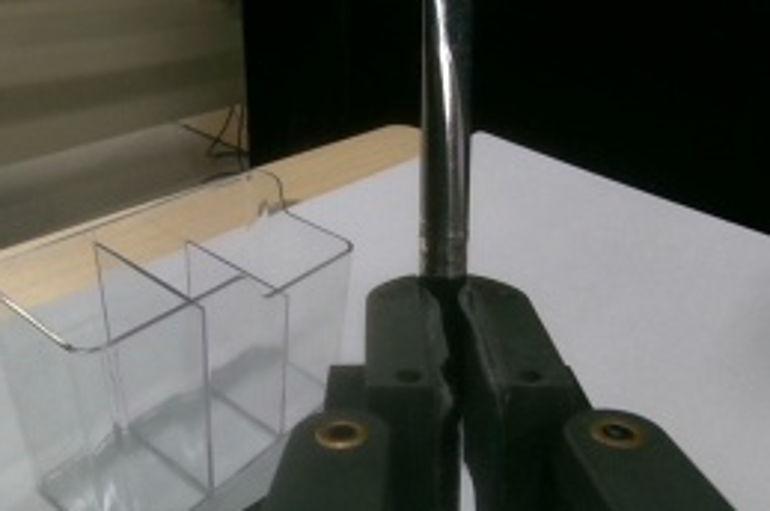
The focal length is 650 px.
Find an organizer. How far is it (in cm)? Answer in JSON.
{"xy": [165, 316], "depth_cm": 19.5}
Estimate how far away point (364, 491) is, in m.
0.062
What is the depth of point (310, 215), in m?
0.471
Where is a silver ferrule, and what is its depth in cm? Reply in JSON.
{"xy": [447, 10], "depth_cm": 9.7}
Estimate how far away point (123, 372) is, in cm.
19.1
